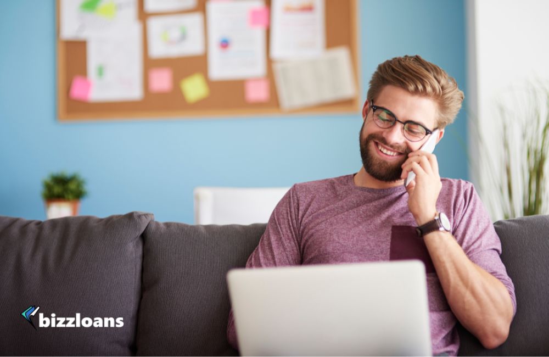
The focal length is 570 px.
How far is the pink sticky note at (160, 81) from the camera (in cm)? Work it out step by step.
Opposite edges: (160, 67), (160, 93)
Physical span ≈ 14.5 cm
Span in pixels = 93 − 67 = 26 px
Depth = focal length × physical span ÷ span in pixels = 570 × 14.5 ÷ 26 = 317.9 cm
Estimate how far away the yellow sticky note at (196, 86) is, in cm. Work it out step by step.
Opposite edges: (189, 75), (200, 100)
Physical span ≈ 15.3 cm
Span in pixels = √((200 − 189)² + (100 − 75)²) = 27 px
Depth = focal length × physical span ÷ span in pixels = 570 × 15.3 ÷ 27 = 323.0 cm
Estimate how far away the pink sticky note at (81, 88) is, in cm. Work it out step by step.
Opposite edges: (80, 75), (80, 100)
Physical span ≈ 14.7 cm
Span in pixels = 100 − 75 = 25 px
Depth = focal length × physical span ÷ span in pixels = 570 × 14.7 ÷ 25 = 335.2 cm
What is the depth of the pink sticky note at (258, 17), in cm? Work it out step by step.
Opposite edges: (260, 6), (260, 27)
Physical span ≈ 11.7 cm
Span in pixels = 27 − 6 = 21 px
Depth = focal length × physical span ÷ span in pixels = 570 × 11.7 ÷ 21 = 317.6 cm
